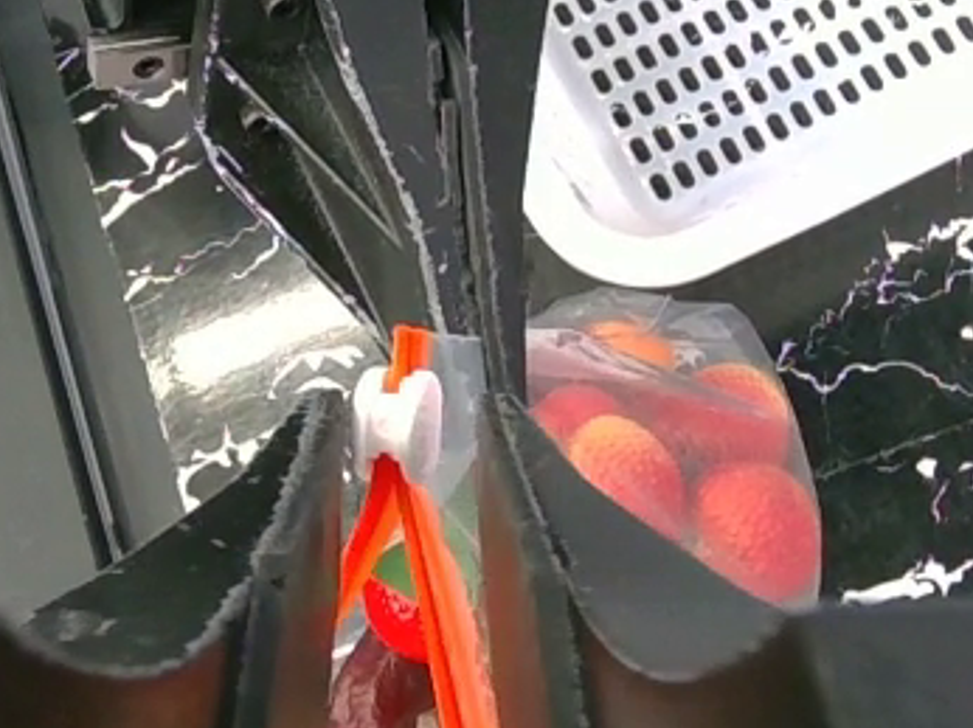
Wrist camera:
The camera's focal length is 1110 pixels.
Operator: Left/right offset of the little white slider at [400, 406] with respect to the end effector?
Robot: 0.1 cm left
